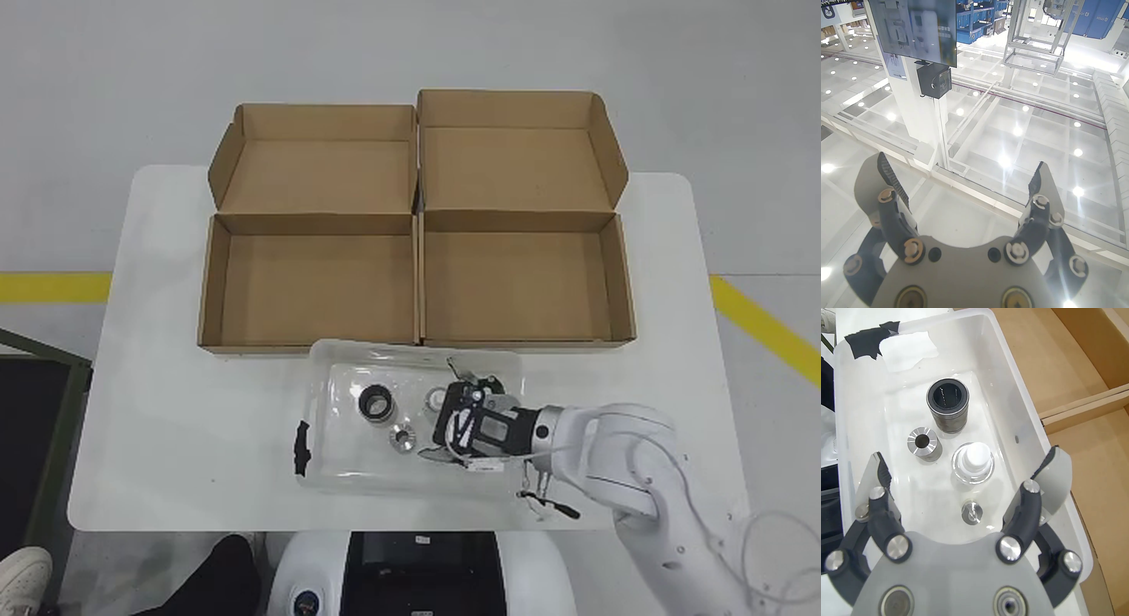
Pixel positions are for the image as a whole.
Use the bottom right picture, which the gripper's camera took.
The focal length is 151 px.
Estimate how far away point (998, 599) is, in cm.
4.4
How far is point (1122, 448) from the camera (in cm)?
22.4
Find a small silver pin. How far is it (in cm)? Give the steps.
Location: (972, 511)
Edges: (968, 524), (975, 502)
Size in pixels = sqrt((975 - 968)^2 + (524 - 502)^2) = 23 px
True size ≈ 2.6 cm
Distance from the camera = focal length * true size / size in pixels = 151 * 2.6 / 23 = 17.1 cm
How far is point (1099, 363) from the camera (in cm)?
24.9
